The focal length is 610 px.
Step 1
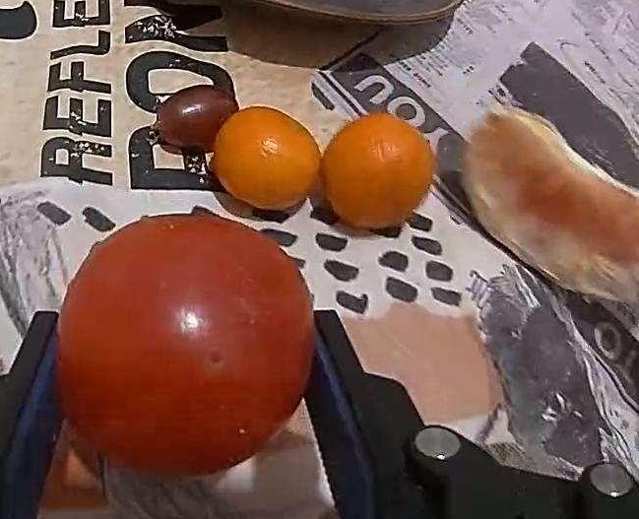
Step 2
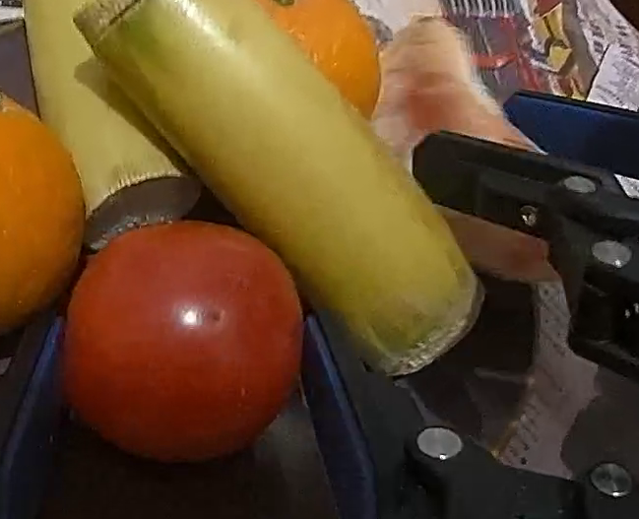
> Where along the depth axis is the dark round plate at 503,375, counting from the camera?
approximately 15.2 cm
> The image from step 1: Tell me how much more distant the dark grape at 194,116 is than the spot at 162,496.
approximately 4.8 cm
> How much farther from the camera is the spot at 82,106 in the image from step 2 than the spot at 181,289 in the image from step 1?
4.4 cm
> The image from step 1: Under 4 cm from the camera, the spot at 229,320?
no
